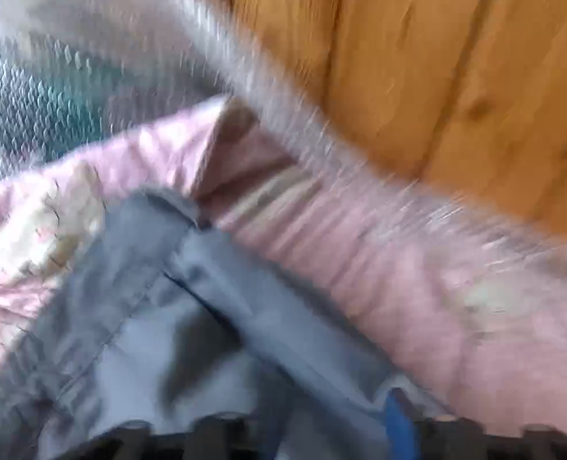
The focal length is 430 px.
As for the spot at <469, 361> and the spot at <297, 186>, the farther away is the spot at <297, 186>.
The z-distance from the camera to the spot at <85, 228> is 11.5 inches.
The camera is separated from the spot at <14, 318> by 10.5 inches.
